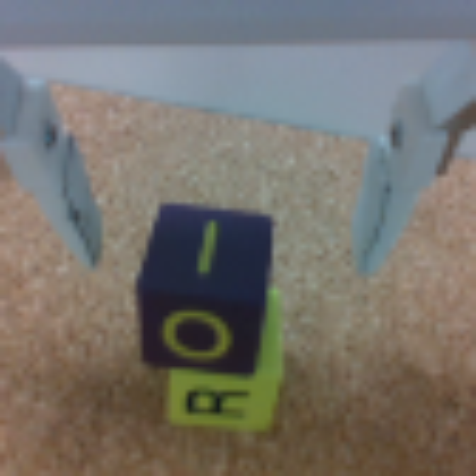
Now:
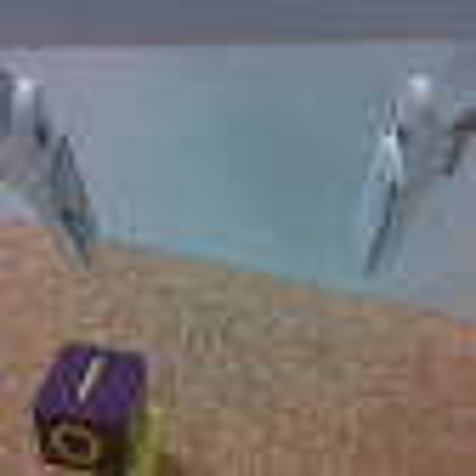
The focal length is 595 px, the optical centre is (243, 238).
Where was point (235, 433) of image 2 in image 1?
[351, 318]
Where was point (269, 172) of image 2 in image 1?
[351, 1]
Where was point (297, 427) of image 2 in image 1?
[424, 308]
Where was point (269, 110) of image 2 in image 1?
out of view
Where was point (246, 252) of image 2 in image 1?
[318, 110]
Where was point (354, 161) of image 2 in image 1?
out of view
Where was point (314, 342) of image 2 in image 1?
[420, 211]
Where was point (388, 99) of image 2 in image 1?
out of view
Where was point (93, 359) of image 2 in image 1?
[206, 223]
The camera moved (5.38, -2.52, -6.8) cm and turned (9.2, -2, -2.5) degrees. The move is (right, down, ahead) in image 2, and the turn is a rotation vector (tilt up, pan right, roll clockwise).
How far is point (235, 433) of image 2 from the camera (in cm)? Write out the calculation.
In image 1: (351, 318)
Lens distortion: small
With the camera's turn undone = (351, 318) rotated by (-9.2, 2, 2.5) degrees = (371, 425)
Parallax in x = 371 - 235 = 136 px
Pixels from centre = 371 - 243 = 128 px
Depth = (focal length · move right - pixels from centre · move ahead) / parallax = (595 · 5.38 - 128 · (-6.8)) / 136 = (3201.1 - (-870.4)) / 136 = 4071.5 / 136 = 29.9 cm
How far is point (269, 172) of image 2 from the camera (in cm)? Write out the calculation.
In image 1: (351, 1)
Lens distortion: small
With the camera's turn undone = (351, 1) rotated by (-9.2, 2, 2.5) degrees = (375, 110)
Parallax in x = 375 - 269 = 106 px
Pixels from centre = 375 - 243 = 132 px
Depth = (focal length · move right - pixels from centre · move ahead) / parallax = (595 · 5.38 - 132 · (-6.8)) / 106 = (3201.1 - (-897.6)) / 106 = 4098.7 / 106 = 38.7 cm
